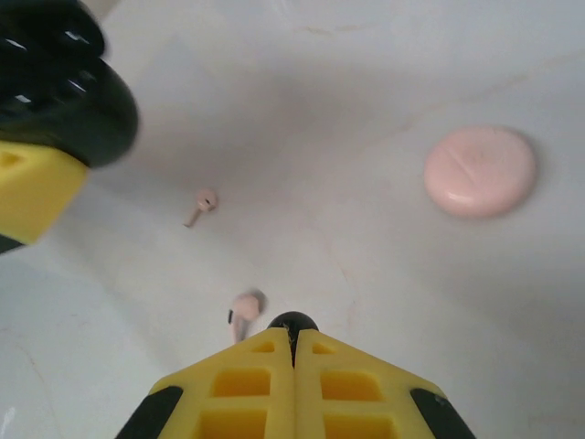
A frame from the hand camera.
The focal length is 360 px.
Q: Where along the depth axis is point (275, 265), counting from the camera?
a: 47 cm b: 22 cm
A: b
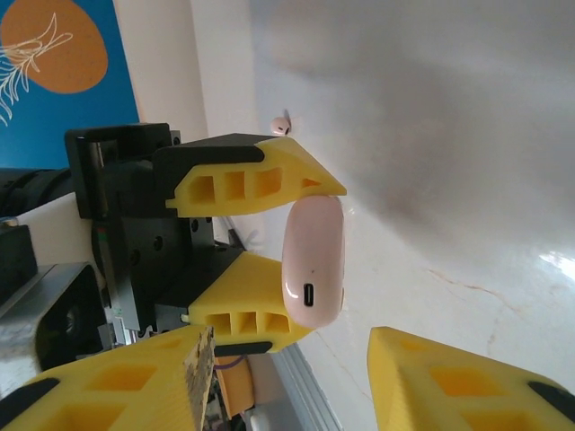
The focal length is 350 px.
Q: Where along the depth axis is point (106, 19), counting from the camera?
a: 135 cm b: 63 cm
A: b
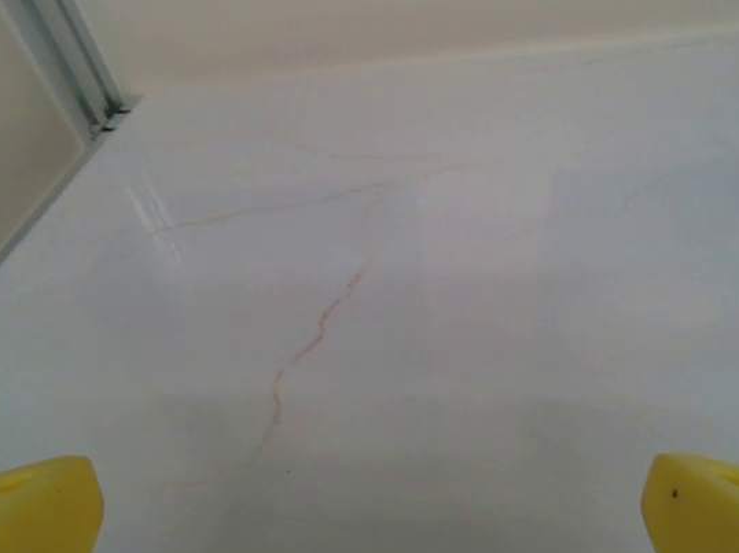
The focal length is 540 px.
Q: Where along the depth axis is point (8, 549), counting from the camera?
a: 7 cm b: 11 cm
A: a
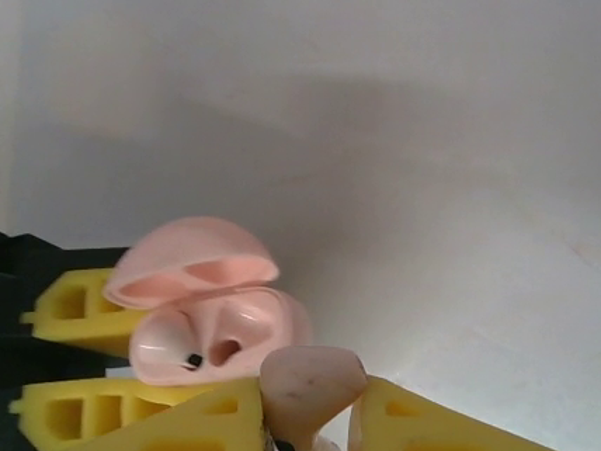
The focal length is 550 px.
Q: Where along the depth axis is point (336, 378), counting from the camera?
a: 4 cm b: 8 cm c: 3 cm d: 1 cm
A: b
